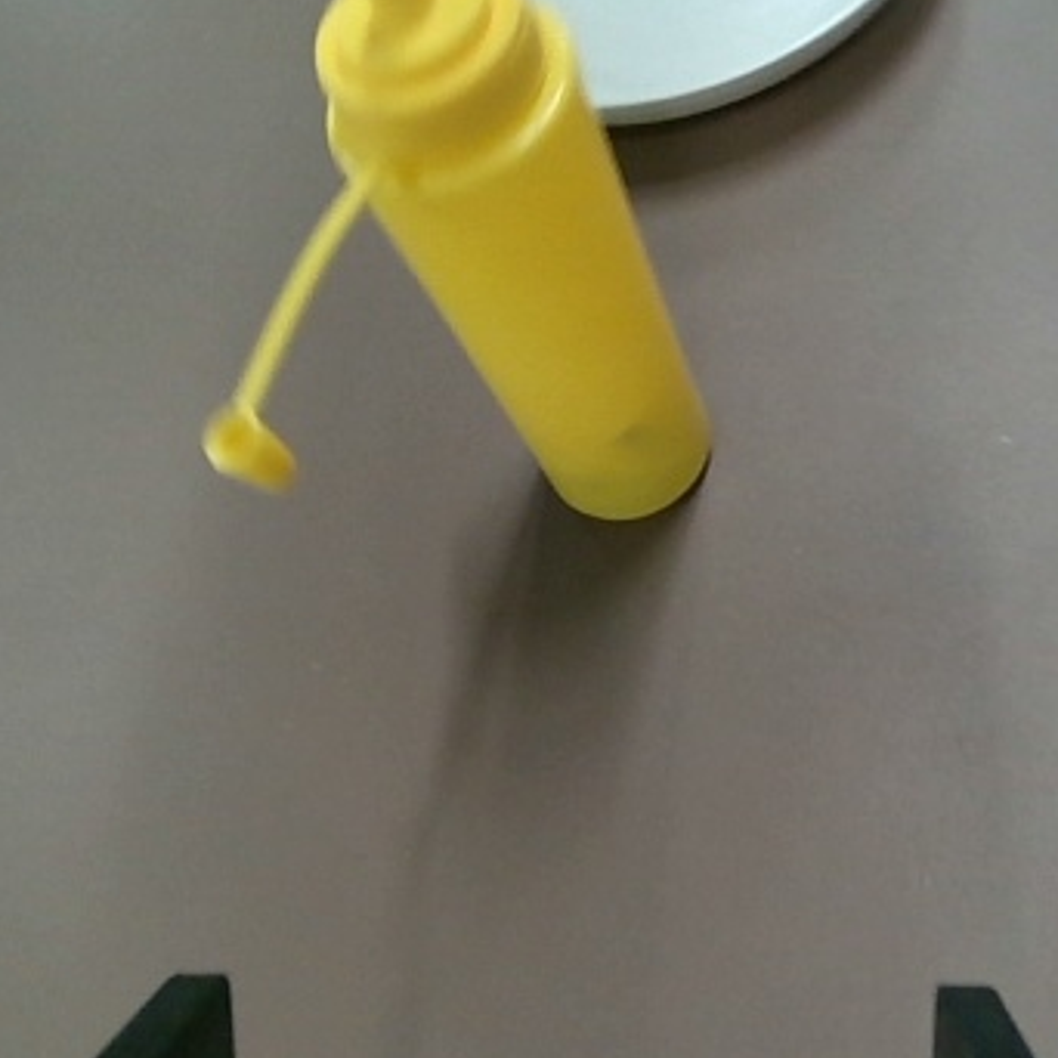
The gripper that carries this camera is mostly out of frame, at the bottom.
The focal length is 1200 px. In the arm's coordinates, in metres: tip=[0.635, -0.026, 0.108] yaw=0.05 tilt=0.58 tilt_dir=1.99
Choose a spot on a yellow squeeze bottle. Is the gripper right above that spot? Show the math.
Yellow squeeze bottle: at (468, 137)
Spot straight below the gripper: (737, 1045)
Gap right in the picture ~ -0.019 m
Gap up in the picture ~ 0.142 m
Picture right, in the arm's axes = (cos(yaw), sin(yaw)) = (cos(0.05), sin(0.05)) = (0.999, 0.050)
Picture up, in the arm's axes = (-sin(yaw), cos(yaw)) = (-0.050, 0.999)
Move = gap right * picture right + gap up * picture up = -0.019 * (0.999, 0.050) + 0.142 * (-0.050, 0.999) = (-0.026, 0.141) m
New position = tip + move = (0.635, -0.026) + (-0.026, 0.141) = (0.609, 0.115) m
Length of the move = sqrt((-0.026)**2 + 0.141**2) = 0.143 m
Lined up (within 0.02 m)? 0.143 >= 0.02, so no
